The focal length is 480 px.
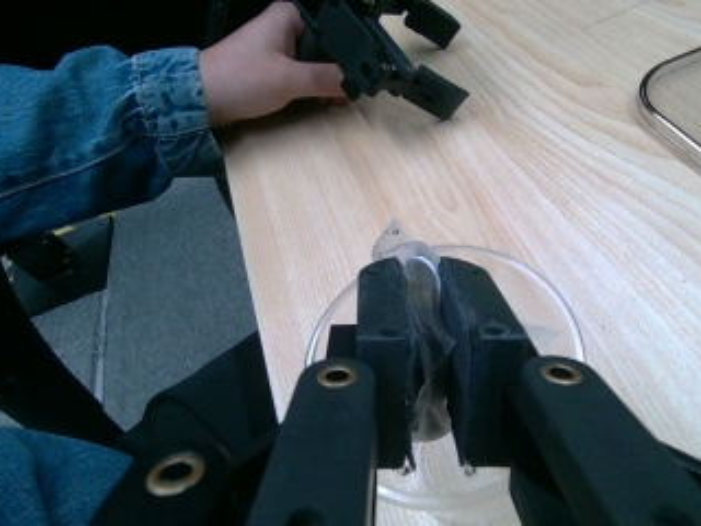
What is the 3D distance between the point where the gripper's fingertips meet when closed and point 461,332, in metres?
0.030

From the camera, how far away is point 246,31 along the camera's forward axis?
33.2cm

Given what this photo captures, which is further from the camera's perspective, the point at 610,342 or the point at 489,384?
the point at 610,342

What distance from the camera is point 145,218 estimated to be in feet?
4.908

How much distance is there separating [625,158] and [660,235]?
0.057m

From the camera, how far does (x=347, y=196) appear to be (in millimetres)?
303

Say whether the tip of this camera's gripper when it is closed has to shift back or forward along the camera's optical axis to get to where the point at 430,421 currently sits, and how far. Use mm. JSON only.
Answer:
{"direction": "back", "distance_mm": 20}

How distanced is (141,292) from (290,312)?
116.5 centimetres

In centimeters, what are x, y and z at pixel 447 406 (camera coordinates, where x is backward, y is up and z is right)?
(-9.0, -2.8, 1.9)

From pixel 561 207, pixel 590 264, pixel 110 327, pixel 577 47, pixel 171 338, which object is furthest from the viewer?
pixel 110 327

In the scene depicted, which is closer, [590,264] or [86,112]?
[590,264]

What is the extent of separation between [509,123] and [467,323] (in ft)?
0.852

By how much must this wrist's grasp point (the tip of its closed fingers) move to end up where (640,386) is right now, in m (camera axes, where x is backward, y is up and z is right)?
(-0.073, -0.044, 0.102)

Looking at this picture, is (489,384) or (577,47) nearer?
(489,384)

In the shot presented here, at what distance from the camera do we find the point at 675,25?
31.6cm

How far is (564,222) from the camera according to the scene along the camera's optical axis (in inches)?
9.62

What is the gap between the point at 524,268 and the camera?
0.768 feet

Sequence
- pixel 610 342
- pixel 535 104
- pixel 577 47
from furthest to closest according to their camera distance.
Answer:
pixel 577 47, pixel 535 104, pixel 610 342

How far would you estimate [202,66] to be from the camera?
33.0 cm

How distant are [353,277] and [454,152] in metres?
0.109

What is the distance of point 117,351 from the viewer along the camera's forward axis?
119.9 centimetres

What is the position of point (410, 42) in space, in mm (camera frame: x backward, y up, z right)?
(-398, 186, 51)

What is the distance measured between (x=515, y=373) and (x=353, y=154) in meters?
0.269

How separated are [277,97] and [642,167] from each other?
0.237 m

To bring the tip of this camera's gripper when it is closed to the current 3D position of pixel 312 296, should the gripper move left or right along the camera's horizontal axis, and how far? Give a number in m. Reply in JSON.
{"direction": "left", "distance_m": 0.036}

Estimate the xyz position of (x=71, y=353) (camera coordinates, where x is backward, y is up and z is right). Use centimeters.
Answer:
(-123.9, -23.0, -70.3)

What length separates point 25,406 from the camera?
17.82 inches
